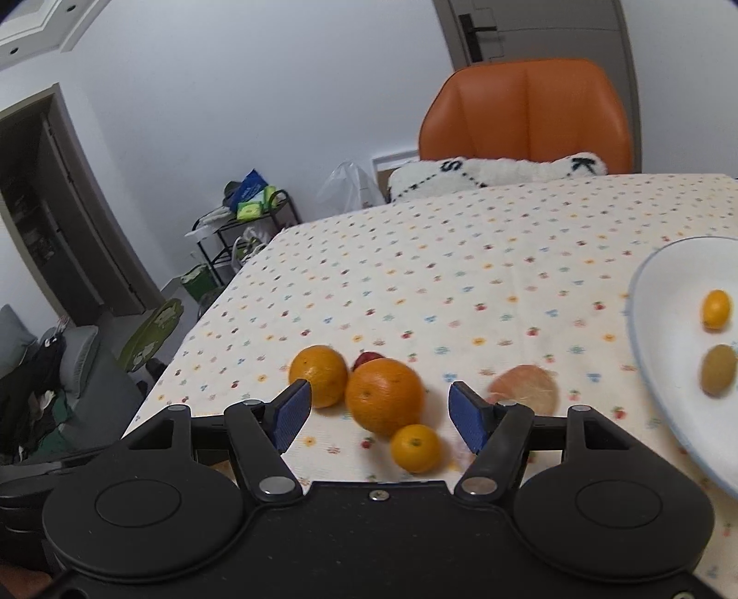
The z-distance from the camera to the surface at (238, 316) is 0.34 m.
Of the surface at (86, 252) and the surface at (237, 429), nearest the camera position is the surface at (237, 429).
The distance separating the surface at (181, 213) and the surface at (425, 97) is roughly 1.74 m.
